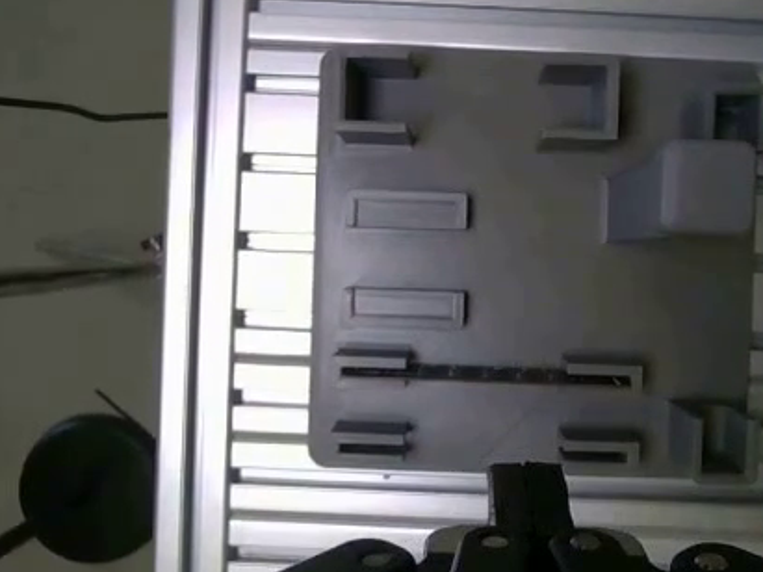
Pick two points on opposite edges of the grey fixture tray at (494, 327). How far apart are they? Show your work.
Real size: about 21.5 cm
Edge pixels: (316, 254), (752, 272)
Apparent size = sqrt((752 - 316)^2 + (272 - 254)^2) = 436 px
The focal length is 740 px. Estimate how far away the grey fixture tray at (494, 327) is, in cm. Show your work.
Depth = focal length * real size / apparent size = 740 * 21.5 / 436 = 36.5 cm
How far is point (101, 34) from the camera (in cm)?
116.6
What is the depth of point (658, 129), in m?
0.361
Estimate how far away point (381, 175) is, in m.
0.359
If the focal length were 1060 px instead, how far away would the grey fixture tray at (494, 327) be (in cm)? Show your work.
Depth = focal length * real size / apparent size = 1060 * 21.5 / 436 = 52.3 cm
